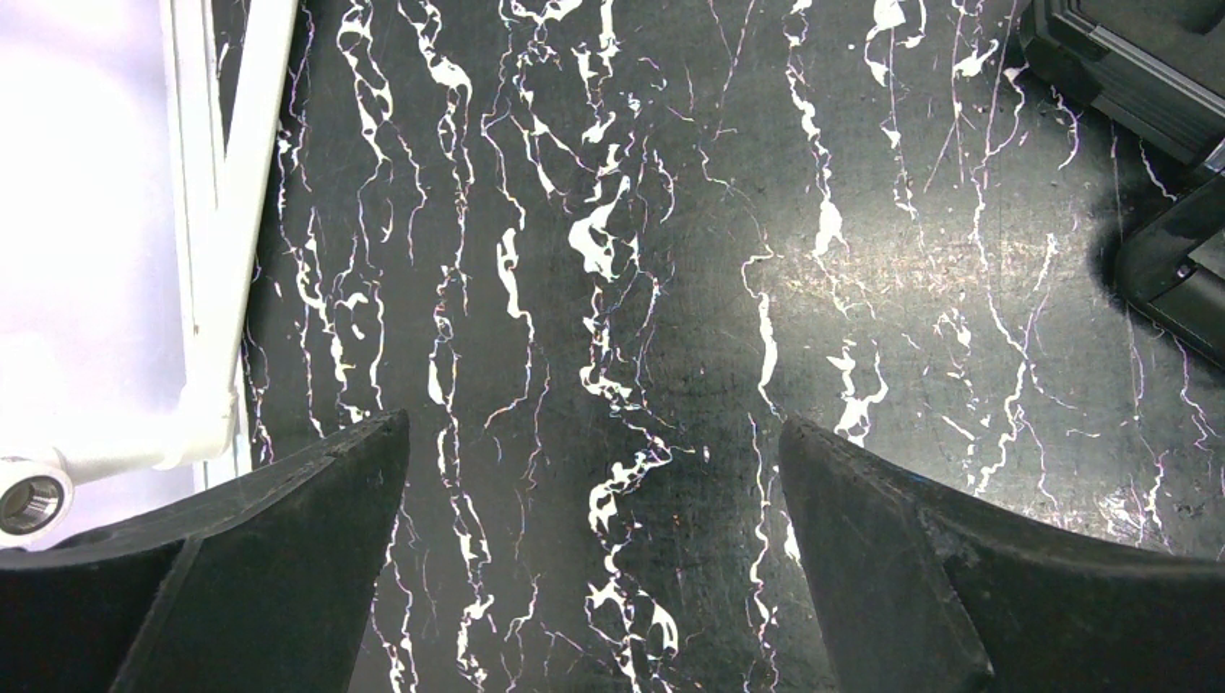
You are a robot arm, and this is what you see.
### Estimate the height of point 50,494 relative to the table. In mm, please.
131 mm

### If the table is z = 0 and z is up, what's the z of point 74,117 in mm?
30 mm

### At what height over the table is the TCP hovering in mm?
196 mm

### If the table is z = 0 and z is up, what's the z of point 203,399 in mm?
23 mm

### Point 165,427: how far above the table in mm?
52 mm

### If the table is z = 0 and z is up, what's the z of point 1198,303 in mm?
21 mm

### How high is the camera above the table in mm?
338 mm

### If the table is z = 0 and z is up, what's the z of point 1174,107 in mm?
42 mm

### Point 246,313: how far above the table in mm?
0 mm

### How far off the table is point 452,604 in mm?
0 mm

